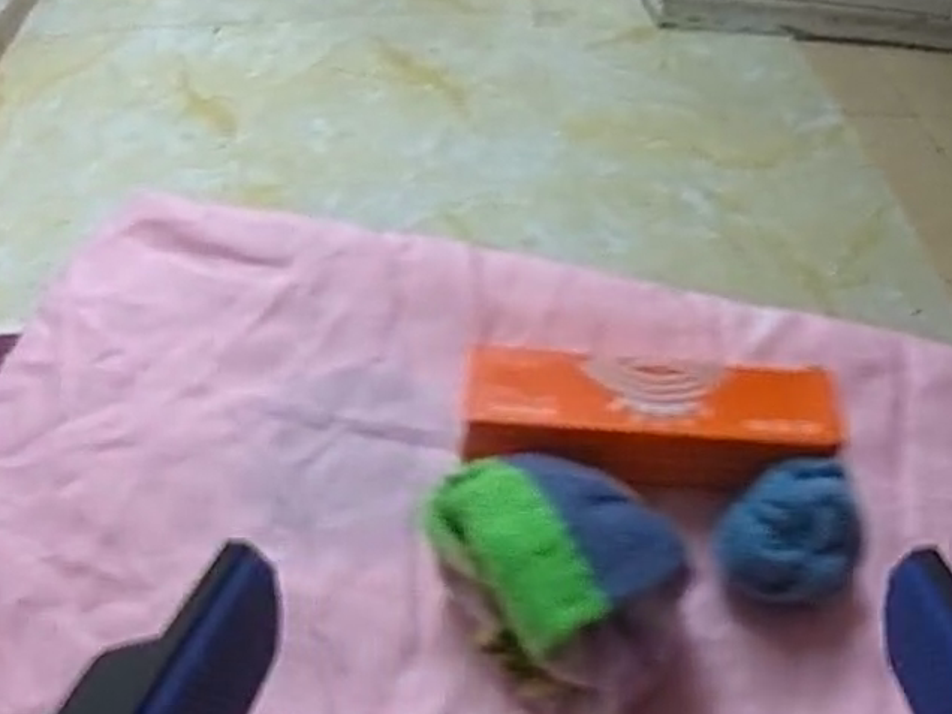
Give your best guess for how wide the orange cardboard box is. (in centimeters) 3.0 cm
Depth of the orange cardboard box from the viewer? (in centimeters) 21.4 cm
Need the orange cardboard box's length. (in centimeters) 9.1 cm
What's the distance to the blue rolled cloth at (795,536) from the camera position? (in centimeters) 19.7 cm
